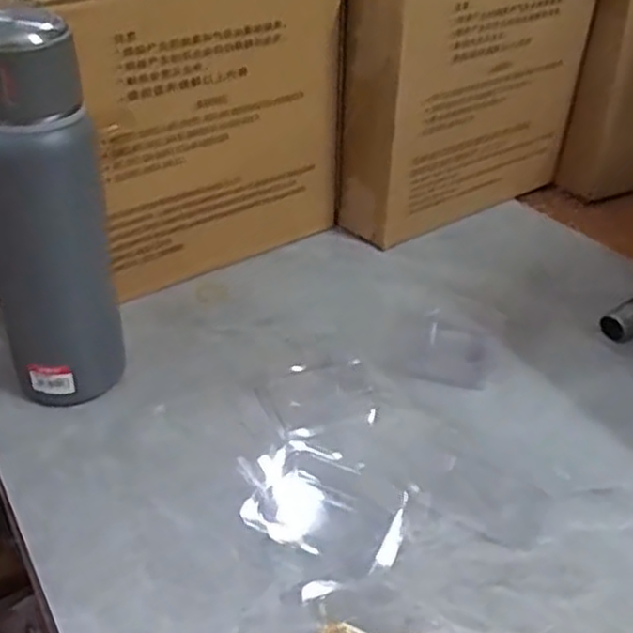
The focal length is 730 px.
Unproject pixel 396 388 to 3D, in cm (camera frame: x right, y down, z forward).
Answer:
(6.1, 5.4, 57.3)

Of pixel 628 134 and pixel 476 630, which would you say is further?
pixel 628 134

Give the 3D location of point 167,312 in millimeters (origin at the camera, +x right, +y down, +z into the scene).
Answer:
(-132, -4, 645)

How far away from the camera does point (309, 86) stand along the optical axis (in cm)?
67.4

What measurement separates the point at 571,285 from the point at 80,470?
46.9 centimetres

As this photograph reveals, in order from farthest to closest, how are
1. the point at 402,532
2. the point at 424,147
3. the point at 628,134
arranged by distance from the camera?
the point at 628,134 → the point at 424,147 → the point at 402,532

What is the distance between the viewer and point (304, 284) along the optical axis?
69.1 cm

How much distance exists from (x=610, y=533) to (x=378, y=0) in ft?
1.480

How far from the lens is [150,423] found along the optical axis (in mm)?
535

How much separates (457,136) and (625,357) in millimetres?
268

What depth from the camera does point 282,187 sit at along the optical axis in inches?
27.89

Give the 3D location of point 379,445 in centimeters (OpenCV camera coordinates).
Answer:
(4.4, 9.0, 52.9)

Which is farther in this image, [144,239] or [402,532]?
[144,239]

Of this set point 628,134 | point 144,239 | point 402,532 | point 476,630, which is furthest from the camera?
point 628,134

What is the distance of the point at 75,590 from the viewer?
1.392 feet

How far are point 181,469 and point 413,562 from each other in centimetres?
16.1

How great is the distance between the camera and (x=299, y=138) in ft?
2.277

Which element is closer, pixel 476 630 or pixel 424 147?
pixel 476 630

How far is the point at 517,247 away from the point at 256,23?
353mm

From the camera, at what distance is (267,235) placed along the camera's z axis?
0.725 m

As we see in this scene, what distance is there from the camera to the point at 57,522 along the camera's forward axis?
464 mm

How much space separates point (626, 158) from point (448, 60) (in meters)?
0.308

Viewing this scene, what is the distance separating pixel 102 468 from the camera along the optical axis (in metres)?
0.501
